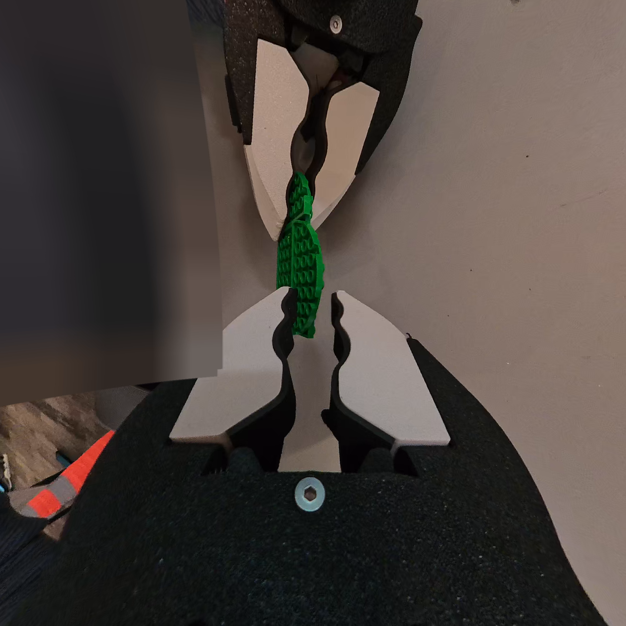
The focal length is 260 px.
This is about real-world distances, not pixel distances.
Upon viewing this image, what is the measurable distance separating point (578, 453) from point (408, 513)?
0.192m

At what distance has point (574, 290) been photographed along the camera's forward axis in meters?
0.153

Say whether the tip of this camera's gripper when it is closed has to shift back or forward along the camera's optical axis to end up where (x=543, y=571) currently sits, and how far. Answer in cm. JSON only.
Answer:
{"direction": "back", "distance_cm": 9.9}

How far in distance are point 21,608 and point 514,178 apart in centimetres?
23.9

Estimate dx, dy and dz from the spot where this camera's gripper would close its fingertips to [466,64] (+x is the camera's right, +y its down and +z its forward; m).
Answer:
(0.093, -0.142, 0.018)

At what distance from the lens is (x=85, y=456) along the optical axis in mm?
1226

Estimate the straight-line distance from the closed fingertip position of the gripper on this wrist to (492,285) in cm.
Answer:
11.9

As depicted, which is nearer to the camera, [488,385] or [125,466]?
[125,466]

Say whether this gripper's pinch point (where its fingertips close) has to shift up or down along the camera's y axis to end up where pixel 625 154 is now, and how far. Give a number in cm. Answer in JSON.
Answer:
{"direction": "up", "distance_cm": 7.3}

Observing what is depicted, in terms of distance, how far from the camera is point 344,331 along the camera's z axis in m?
0.097

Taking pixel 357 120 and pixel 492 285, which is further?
pixel 492 285

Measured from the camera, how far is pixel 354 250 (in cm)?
20.5

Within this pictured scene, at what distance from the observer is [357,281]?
20.8 centimetres

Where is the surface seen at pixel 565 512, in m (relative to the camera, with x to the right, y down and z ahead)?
(0.161, 0.127, 0.168)

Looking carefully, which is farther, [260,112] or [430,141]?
[430,141]

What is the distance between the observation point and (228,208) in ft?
0.828

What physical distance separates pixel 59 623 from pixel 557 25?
0.915 feet

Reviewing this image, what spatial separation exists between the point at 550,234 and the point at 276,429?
18.7cm

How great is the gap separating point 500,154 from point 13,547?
15.98 inches

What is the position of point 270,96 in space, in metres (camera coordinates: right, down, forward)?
(-0.020, -0.104, 0.125)

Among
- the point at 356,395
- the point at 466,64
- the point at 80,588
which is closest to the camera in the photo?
the point at 80,588

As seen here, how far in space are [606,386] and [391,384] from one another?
0.547ft

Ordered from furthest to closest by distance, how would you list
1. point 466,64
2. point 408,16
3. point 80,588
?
point 466,64 > point 408,16 > point 80,588

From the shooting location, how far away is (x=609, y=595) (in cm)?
16.3

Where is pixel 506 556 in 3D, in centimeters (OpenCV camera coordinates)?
(3.1, 3.9, 4.2)

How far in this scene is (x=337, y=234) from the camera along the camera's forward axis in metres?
0.210

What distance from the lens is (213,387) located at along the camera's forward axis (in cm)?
7.5
